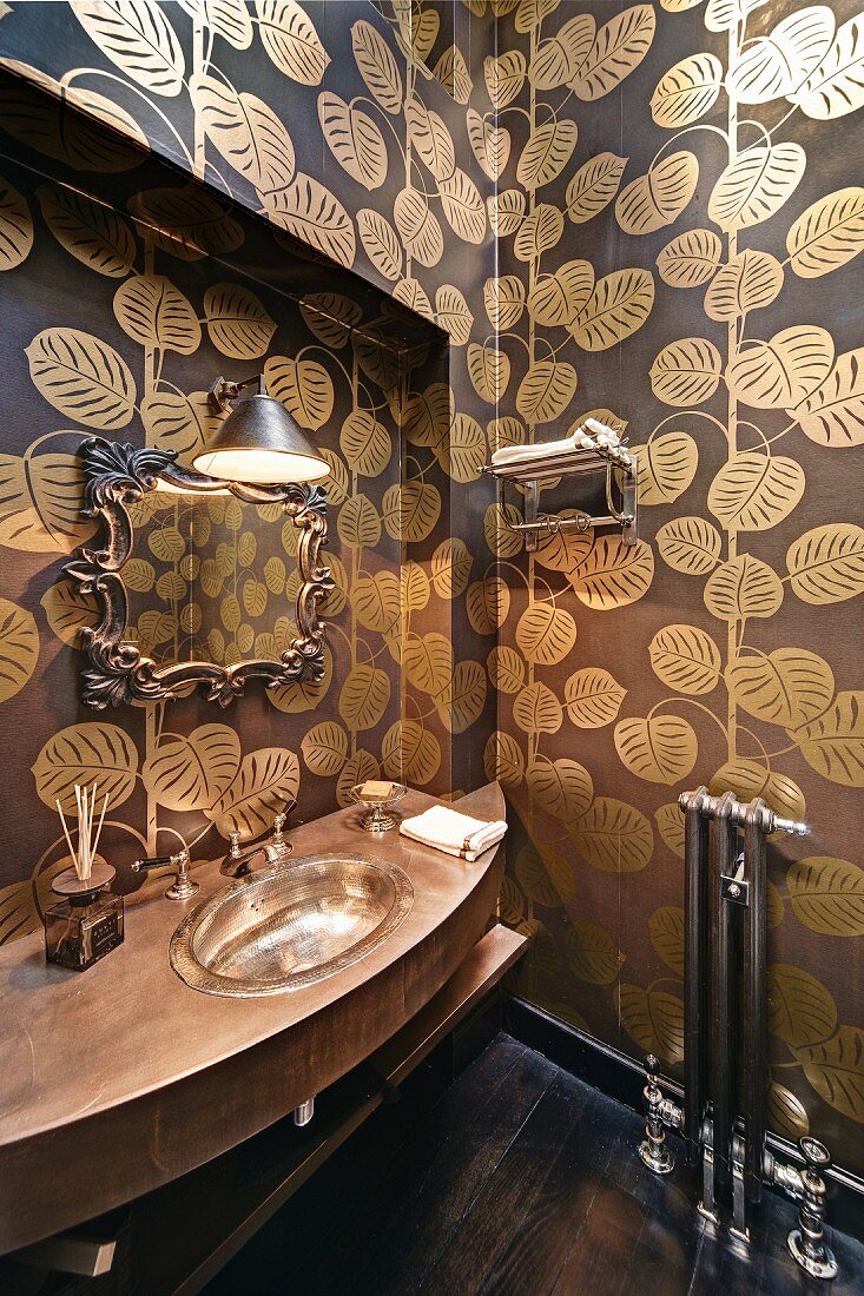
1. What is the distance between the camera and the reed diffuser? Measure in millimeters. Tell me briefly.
764 mm or so.
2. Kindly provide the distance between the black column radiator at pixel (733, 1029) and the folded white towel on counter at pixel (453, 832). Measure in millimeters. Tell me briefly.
Just about 586 mm.
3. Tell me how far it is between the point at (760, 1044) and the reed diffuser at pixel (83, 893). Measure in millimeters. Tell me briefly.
Best guess: 1045 mm.
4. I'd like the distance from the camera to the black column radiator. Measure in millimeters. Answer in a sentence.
It's about 1049 mm away.
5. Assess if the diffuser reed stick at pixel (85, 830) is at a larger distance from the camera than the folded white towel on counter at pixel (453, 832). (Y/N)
N.
